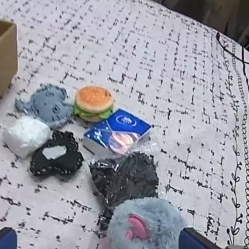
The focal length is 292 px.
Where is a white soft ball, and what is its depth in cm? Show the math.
Location: (25, 136)
Endpoints: (10, 150), (41, 121)
Size in the image = √((41 − 10)² + (150 − 121)²) = 42 px
Physical size ≈ 4.7 cm
Distance = focal length × physical size ÷ size in the image = 292 × 4.7 ÷ 42 = 32.7 cm
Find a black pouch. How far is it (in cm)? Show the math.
Location: (57, 160)
Endpoints: (33, 152), (82, 156)
Size in the image = √((82 − 33)² + (156 − 152)²) = 49 px
Physical size ≈ 5.4 cm
Distance = focal length × physical size ÷ size in the image = 292 × 5.4 ÷ 49 = 32.2 cm
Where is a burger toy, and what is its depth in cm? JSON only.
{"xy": [93, 103], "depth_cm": 33.9}
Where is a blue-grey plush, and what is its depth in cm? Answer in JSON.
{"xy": [47, 103], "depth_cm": 34.3}
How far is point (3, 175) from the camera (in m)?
0.297
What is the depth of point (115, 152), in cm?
31.3
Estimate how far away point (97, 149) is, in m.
0.324
